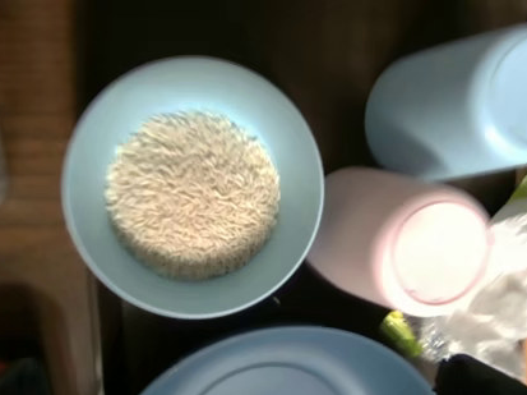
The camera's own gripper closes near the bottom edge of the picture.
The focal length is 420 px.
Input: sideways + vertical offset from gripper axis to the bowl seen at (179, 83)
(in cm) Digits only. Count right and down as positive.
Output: -3.1, -4.8
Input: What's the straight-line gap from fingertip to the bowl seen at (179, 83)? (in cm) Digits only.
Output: 15.2
